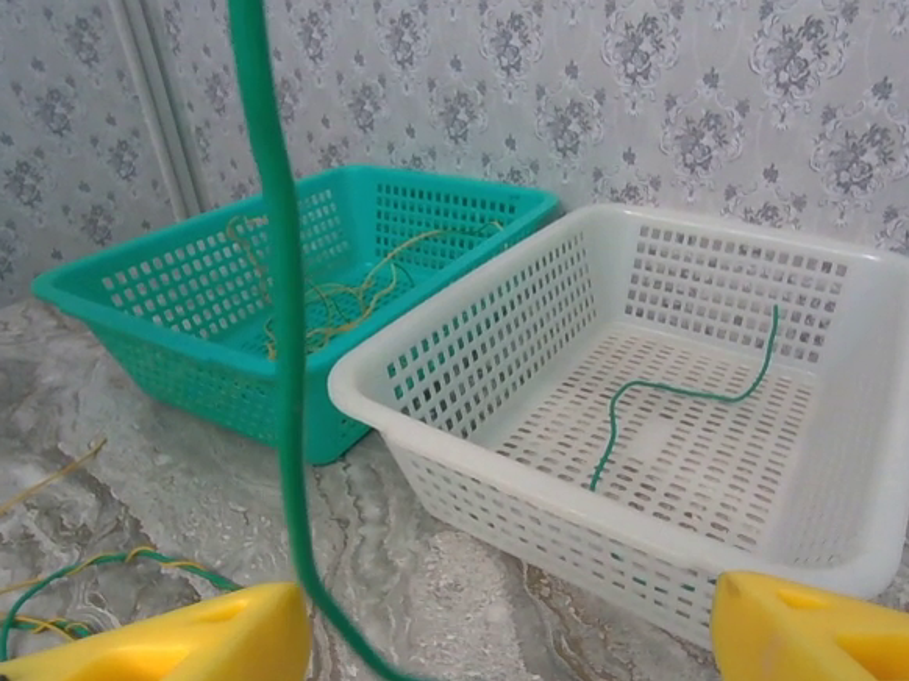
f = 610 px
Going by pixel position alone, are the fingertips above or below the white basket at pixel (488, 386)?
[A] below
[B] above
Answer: [A]
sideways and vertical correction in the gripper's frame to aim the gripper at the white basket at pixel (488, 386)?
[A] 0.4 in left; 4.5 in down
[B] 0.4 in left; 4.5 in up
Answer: [A]
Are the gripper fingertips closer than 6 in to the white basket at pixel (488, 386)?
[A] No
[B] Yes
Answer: [A]
